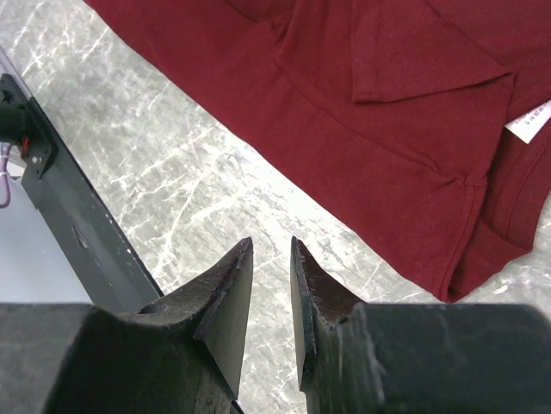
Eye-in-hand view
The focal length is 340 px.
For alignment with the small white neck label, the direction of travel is right.
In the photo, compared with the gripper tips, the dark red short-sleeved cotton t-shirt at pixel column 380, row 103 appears higher.
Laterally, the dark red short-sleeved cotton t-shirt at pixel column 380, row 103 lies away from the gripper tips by 8.0 cm right.
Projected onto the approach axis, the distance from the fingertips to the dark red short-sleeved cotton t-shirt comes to 14.9 cm.
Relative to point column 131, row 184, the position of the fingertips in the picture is lower.
